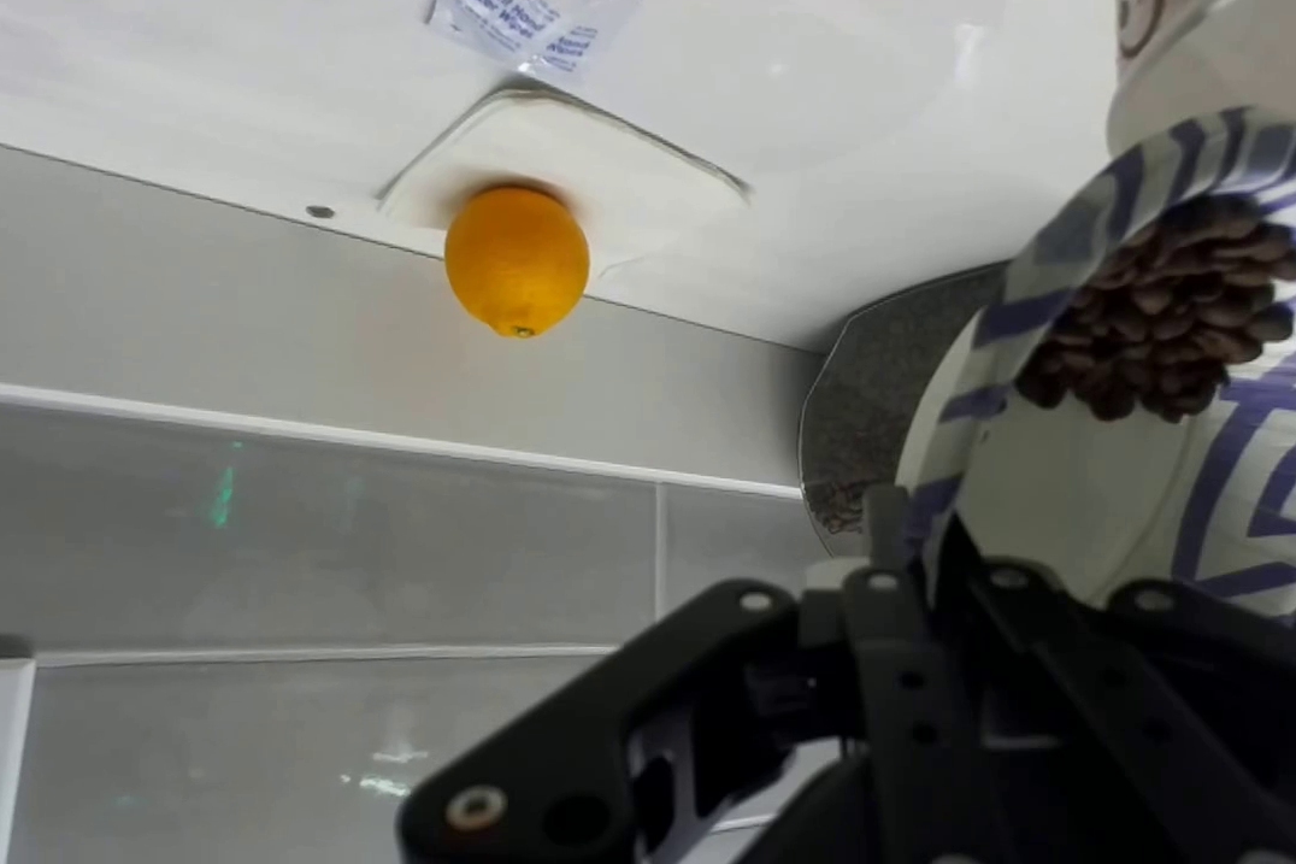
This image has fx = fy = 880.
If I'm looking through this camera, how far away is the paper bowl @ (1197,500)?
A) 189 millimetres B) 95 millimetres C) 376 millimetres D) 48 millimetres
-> A
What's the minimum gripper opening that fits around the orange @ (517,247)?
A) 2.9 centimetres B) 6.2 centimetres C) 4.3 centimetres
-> B
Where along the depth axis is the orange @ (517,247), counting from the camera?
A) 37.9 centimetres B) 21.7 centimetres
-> A
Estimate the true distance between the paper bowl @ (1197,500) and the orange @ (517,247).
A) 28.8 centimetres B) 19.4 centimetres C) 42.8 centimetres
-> A
